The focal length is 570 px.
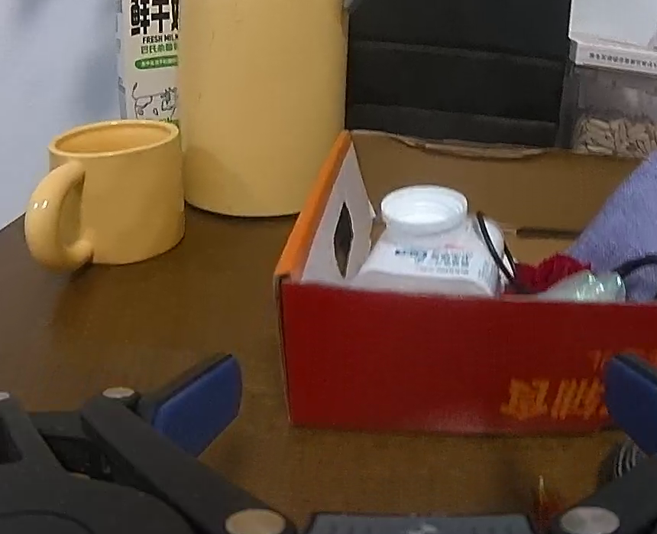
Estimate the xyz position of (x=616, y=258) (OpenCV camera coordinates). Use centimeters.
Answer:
(15.8, -0.2, 28.8)

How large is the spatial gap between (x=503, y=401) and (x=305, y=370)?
0.077 metres

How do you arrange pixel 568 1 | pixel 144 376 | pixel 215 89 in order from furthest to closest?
pixel 568 1, pixel 215 89, pixel 144 376

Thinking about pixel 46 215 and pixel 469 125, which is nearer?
pixel 46 215

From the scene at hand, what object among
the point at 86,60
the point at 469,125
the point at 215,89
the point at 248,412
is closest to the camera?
the point at 248,412

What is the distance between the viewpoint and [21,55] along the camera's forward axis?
2.239 feet

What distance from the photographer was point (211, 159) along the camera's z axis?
0.415 meters

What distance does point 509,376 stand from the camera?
20.4cm

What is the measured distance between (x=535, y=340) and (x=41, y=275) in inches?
12.03

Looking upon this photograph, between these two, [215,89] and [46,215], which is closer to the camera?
[46,215]

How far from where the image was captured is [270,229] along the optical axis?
412 mm

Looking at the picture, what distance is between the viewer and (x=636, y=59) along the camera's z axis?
1.382 feet

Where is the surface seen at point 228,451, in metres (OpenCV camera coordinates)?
(-0.042, 0.074, 0.219)

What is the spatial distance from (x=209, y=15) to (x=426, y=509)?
34.1cm

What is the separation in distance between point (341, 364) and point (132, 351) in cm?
12.5

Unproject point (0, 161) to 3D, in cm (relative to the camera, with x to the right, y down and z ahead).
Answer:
(-51.0, -14.6, 76.0)

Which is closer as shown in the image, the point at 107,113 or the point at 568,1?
the point at 568,1

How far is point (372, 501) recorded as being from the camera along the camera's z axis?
196 millimetres

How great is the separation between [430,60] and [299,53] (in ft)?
0.555

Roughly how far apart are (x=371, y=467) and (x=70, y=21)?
691 mm

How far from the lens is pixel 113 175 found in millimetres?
333

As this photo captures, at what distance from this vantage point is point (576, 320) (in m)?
0.188

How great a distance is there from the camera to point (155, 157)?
0.347 m
